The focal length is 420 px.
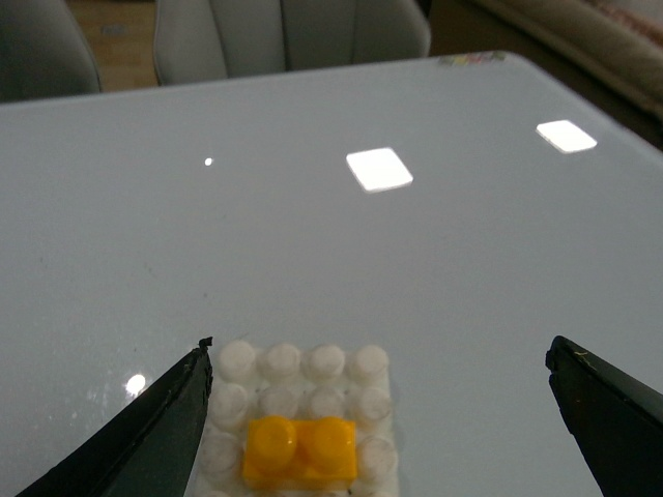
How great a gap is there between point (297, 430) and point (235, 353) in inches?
3.19

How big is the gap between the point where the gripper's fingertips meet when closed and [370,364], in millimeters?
197

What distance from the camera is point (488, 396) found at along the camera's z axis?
1.031 feet

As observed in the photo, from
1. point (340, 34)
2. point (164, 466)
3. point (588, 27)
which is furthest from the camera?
point (588, 27)

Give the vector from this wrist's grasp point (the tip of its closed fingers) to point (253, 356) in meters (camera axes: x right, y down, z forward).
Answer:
(-0.064, 0.050, 0.189)

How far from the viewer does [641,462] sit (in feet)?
0.24

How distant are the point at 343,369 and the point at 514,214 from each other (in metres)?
0.28

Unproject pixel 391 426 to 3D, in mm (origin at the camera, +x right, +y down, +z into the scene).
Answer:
(40, 115, 277)

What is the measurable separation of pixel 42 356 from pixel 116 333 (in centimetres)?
5.1

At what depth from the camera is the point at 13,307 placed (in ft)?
1.07

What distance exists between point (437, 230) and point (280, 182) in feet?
0.58

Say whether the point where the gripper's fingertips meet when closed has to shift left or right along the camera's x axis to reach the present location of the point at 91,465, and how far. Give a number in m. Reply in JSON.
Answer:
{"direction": "left", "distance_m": 0.046}

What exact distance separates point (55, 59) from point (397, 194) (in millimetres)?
510

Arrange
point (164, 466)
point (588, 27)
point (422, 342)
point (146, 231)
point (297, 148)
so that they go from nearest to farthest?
point (164, 466) → point (422, 342) → point (146, 231) → point (297, 148) → point (588, 27)

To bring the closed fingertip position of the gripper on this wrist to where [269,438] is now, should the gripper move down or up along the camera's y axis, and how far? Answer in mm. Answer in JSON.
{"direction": "down", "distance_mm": 76}

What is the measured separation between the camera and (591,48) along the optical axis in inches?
42.86

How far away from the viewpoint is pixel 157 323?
0.33 metres

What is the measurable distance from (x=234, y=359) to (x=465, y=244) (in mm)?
255

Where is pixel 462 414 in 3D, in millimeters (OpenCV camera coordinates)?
(96, 118, 303)

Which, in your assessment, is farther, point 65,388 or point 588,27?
point 588,27

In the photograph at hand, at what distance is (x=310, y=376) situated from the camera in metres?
0.28

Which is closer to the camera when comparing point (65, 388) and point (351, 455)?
point (351, 455)

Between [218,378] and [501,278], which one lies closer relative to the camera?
[218,378]

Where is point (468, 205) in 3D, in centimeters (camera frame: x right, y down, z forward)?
(15.2, -5.4, 45.8)

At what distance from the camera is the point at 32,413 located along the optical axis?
276 millimetres

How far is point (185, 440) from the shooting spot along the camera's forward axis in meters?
0.09

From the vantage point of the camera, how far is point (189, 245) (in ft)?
1.26
